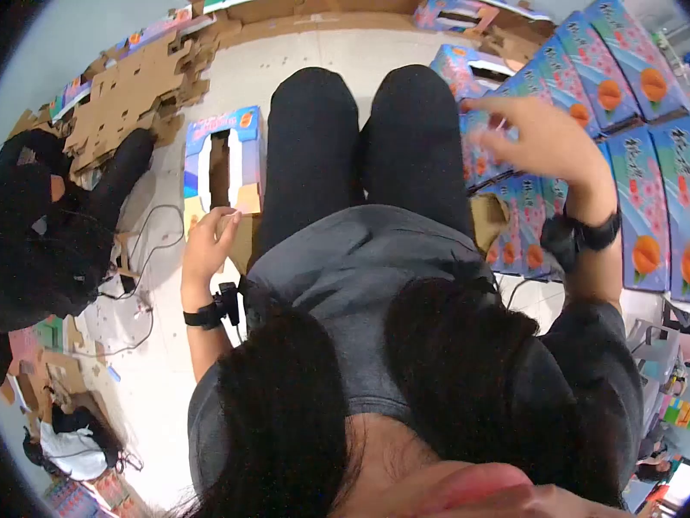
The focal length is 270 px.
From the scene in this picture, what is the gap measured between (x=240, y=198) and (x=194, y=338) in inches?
17.83

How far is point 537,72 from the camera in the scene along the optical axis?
1.139ft

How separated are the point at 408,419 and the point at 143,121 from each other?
1.177 meters

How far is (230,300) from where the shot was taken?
0.405 metres

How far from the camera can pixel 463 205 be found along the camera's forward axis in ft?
1.247

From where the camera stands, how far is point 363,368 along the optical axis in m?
0.189

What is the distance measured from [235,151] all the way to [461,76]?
0.730 m

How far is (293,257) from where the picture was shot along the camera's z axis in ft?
1.219

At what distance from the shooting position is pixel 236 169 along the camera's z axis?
686mm

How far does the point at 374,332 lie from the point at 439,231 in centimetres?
23.7

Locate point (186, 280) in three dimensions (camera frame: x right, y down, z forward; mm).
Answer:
(-238, 33, 345)

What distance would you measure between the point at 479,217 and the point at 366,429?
438 millimetres

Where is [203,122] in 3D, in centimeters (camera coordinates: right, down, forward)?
(-46.3, -43.5, 68.0)

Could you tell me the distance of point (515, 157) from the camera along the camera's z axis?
7.09 inches

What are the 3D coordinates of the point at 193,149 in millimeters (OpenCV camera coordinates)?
(-480, -337, 677)

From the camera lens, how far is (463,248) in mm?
384

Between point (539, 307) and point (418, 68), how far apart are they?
1.153m

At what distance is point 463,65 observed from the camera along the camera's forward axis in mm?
615
